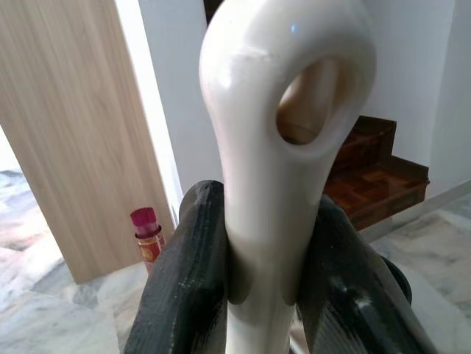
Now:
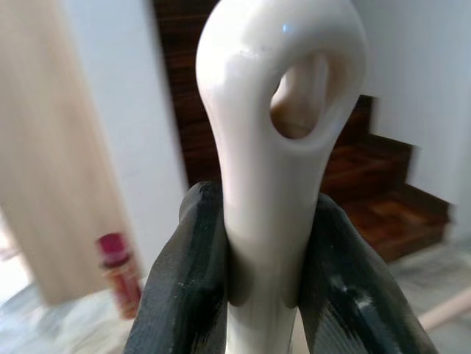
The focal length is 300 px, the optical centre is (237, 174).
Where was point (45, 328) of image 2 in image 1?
[81, 301]
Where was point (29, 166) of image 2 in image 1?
[64, 149]
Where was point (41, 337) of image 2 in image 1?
[80, 308]
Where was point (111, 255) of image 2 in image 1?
[145, 227]
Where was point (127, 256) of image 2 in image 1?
[158, 227]
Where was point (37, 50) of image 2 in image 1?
[72, 41]
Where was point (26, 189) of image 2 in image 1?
[61, 170]
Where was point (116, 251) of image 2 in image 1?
[149, 223]
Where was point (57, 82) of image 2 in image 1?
[89, 70]
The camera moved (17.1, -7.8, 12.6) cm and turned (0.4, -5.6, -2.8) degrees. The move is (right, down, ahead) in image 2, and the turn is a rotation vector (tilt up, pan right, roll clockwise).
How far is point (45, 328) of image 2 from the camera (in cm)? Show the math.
Same point in image 1: (81, 301)
Lens distortion: small
With the camera's turn undone = (81, 301) rotated by (-0.4, 5.6, 2.8) degrees = (110, 291)
Disparity in x = 110 - 45 = 65 px
Pixels from centre = 110 - 237 = -127 px
Depth = (focal length × move right - pixels from centre × move ahead) / disparity = (300 × 17.1 - (-127) × 12.6) / 65 = (5130 - (-1600.2)) / 65 = 6730.2 / 65 = 103.5 cm
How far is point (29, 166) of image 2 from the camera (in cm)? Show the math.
Same point in image 1: (64, 149)
Lens distortion: small
With the camera's turn undone = (64, 149) rotated by (-0.4, 5.6, 2.8) degrees = (102, 145)
Disparity in x = 102 - 29 = 73 px
Pixels from centre = 102 - 237 = -135 px
Depth = (focal length × move right - pixels from centre × move ahead) / disparity = (300 × 17.1 - (-135) × 12.6) / 73 = (5130 - (-1701)) / 73 = 6831 / 73 = 93.6 cm
